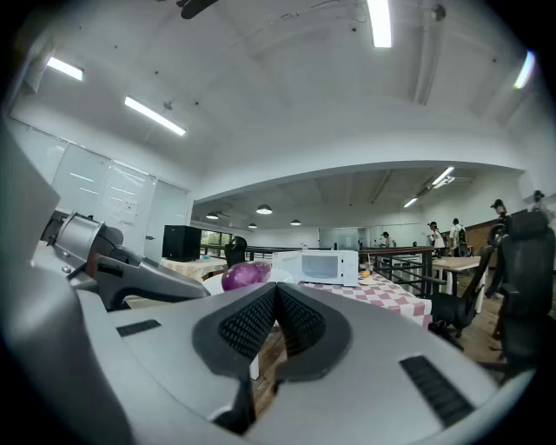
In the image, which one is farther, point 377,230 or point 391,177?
point 377,230

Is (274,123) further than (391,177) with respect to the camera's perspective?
No

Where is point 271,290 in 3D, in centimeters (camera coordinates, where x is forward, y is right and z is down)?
(9.8, -0.7, 5.6)

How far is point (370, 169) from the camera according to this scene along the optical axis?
1.633 meters

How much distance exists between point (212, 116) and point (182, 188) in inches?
73.38

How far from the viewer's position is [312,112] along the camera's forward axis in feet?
6.751

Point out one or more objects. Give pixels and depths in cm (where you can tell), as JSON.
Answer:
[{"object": "microwave", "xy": [318, 265], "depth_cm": 97.2}, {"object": "eggplant", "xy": [247, 276]}]

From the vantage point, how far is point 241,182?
2.520m

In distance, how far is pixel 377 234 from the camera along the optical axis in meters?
4.876

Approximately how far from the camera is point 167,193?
2.513 meters

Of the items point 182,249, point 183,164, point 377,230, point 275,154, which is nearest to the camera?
point 182,249

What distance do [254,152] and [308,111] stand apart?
4.517 ft

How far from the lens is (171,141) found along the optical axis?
7.736 feet

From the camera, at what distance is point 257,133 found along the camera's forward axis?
2590 mm

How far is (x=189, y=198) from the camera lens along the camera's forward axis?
3.041 m

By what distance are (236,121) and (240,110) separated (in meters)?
0.276

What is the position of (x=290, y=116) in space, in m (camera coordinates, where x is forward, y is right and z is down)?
(2.251, 0.216, -2.112)

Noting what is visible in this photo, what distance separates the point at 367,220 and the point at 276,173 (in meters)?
4.713
